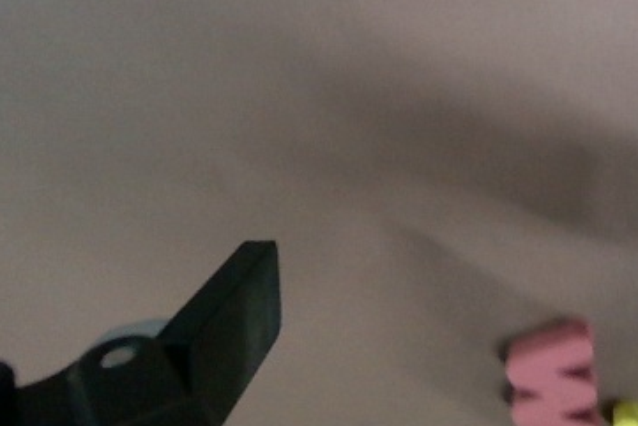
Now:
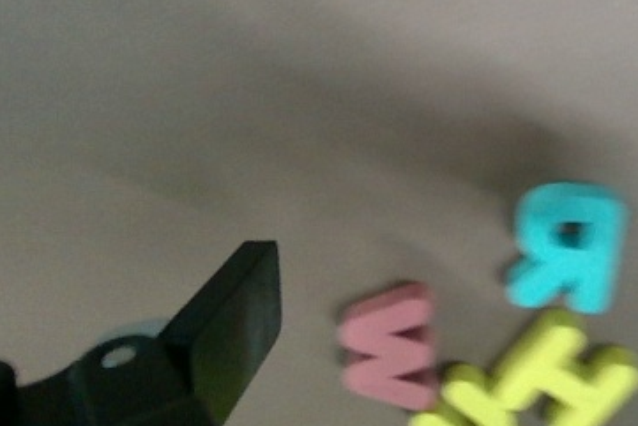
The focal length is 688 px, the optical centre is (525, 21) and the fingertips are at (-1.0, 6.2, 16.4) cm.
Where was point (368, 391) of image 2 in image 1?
out of view
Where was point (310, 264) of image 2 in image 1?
[472, 303]
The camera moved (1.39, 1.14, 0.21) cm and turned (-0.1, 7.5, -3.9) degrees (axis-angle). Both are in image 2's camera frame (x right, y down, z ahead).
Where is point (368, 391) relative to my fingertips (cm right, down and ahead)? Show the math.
Match in image 1: out of view, so can't triangulate
Depth by eye ≈ 18.8 cm
Right of the camera = (x - centre x) · depth / focal length = (368 - 525) · 18.8 / 688 = -4.3 cm
Down from the camera = (y - centre y) · depth / focal length = (391 - 21) · 18.8 / 688 = 10.1 cm
From the fingertips = (right, down, depth) - fingertips = (-4.3, 10.1, 18.8) - (-1.0, 6.2, 16.4) = (-3.3, 3.9, 2.4) cm
Is that point where the fingertips would close? no
